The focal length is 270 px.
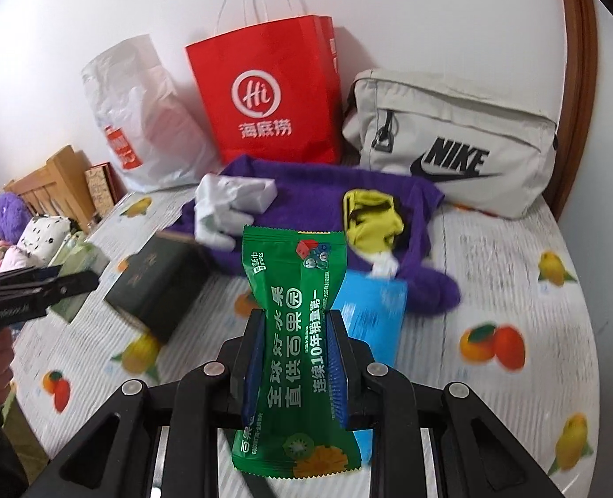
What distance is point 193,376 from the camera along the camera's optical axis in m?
0.069

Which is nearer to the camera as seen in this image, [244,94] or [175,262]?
[175,262]

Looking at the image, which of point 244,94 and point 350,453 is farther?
point 244,94

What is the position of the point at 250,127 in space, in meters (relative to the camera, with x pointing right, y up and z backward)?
(-0.097, 0.212, -0.434)

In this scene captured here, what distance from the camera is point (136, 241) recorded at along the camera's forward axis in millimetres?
412

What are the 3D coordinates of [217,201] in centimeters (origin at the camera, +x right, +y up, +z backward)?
(-12.2, 6.4, -35.4)

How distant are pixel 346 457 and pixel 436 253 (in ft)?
0.930

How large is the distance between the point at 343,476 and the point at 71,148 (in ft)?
3.829

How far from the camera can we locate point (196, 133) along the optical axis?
18.43 inches

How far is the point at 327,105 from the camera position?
0.381m

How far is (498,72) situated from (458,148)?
0.245 meters

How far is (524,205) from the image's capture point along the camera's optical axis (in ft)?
1.043

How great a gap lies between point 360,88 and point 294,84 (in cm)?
10.0

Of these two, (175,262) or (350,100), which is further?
(350,100)

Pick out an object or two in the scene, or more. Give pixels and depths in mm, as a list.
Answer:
- dark green box (158, 284): 256 mm
- grey Nike bag (449, 138): 316 mm
- dark green snack packet (295, 337): 115 mm

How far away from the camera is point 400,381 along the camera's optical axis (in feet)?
0.228

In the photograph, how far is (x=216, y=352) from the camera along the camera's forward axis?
0.261 m

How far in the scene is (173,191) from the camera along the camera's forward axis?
508 mm
